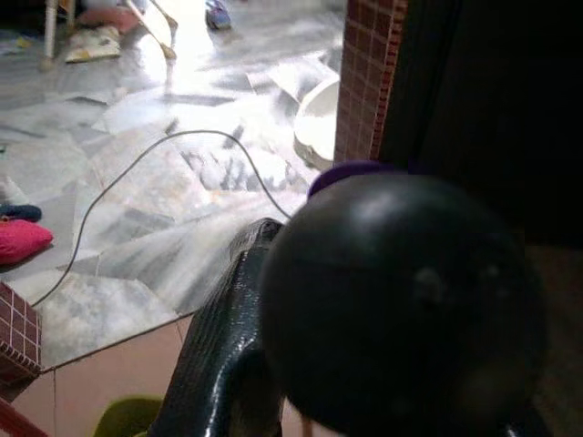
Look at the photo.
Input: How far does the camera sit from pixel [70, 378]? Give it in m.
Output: 0.87
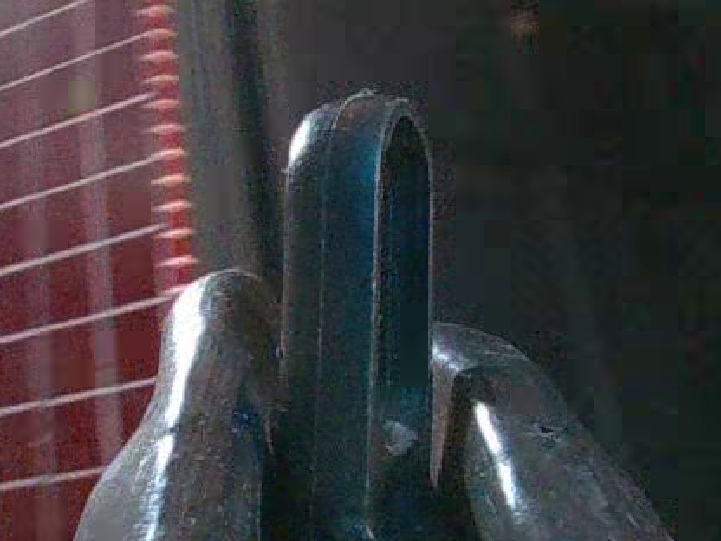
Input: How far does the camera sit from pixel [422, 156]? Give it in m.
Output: 0.08
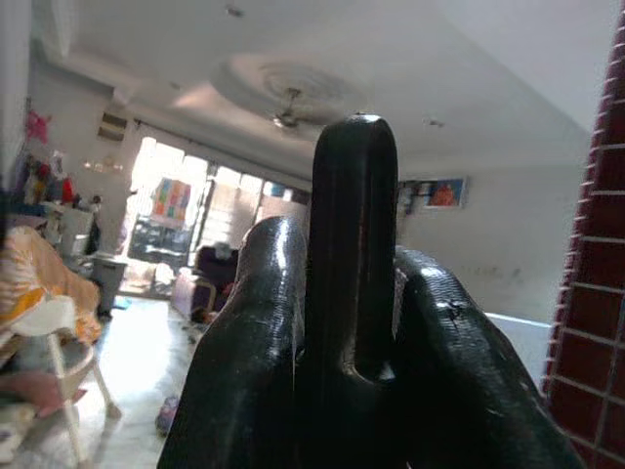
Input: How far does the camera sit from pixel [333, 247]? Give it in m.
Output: 0.07
